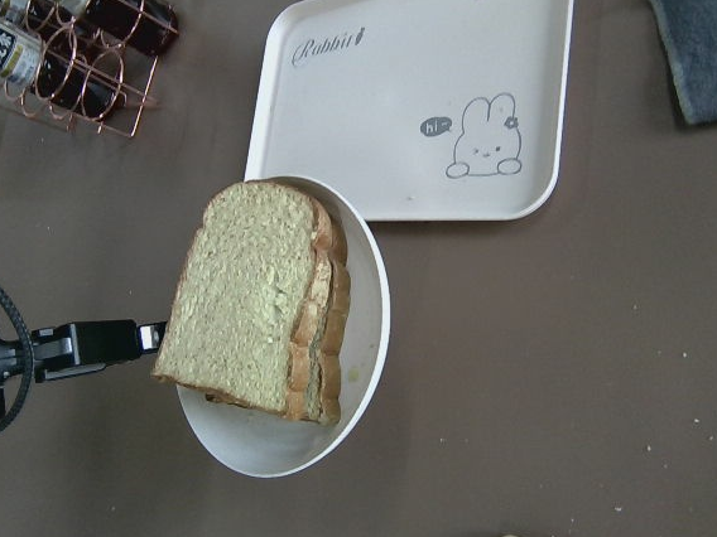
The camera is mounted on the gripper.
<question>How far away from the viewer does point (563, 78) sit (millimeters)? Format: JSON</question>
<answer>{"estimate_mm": 403}</answer>
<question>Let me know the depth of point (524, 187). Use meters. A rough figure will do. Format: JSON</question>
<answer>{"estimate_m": 0.41}</answer>
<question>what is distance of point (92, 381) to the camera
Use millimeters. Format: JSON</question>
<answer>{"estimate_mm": 694}</answer>
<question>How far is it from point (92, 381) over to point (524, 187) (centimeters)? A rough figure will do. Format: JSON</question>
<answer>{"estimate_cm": 55}</answer>
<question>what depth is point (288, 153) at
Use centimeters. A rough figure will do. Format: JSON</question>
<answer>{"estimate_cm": 56}</answer>
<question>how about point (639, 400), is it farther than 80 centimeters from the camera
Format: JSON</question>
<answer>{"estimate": false}</answer>
